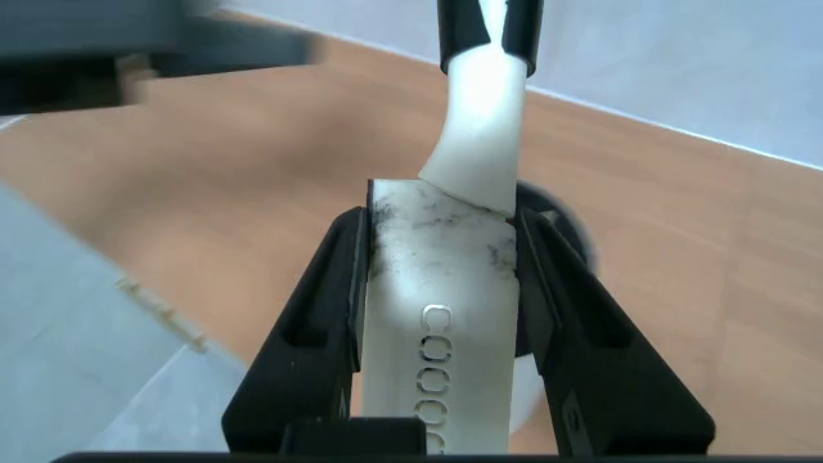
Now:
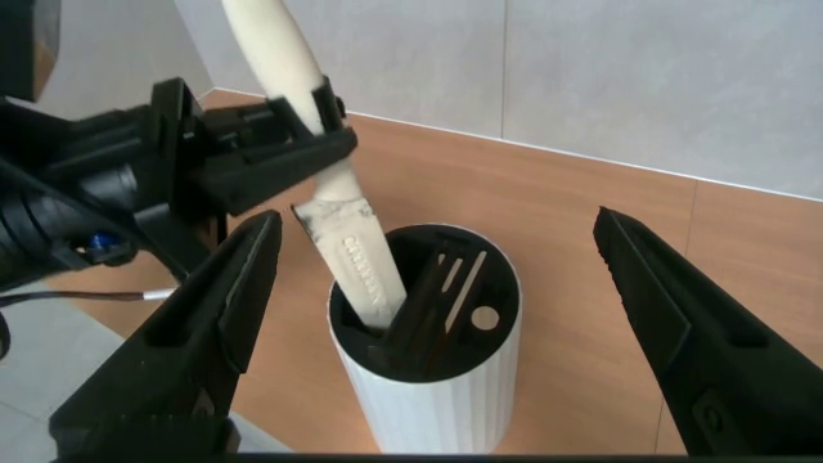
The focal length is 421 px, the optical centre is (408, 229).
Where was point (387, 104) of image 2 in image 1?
[416, 43]
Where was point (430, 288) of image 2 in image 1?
hidden
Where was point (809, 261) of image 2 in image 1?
out of view
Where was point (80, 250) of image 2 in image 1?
moved
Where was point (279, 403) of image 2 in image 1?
hidden
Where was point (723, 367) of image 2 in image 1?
on the gripper
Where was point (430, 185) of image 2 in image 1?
hidden
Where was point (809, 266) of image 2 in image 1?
out of view
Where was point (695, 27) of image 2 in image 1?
out of view
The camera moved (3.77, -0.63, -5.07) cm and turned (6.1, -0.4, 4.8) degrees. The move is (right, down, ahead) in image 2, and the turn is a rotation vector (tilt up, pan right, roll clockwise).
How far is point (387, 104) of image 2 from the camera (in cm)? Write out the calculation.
In image 1: (416, 43)
Lens distortion: small
With the camera's turn undone = (416, 43) rotated by (-6.1, 0.4, -4.8) degrees = (405, 94)
Disparity in x = 405 - 387 = 18 px
Pixels from centre = 405 - 408 = -3 px
Depth = (focal length * move right - pixels from centre * move ahead) / disparity = (421 * 3.77 - (-3) * (-5.07)) / 18 = (1587.17 - 15.21) / 18 = 1571.96 / 18 = 87.3 cm
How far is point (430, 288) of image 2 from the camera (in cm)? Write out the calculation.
In image 1: hidden, so can't triangulate
Depth by eye ~ 30.3 cm
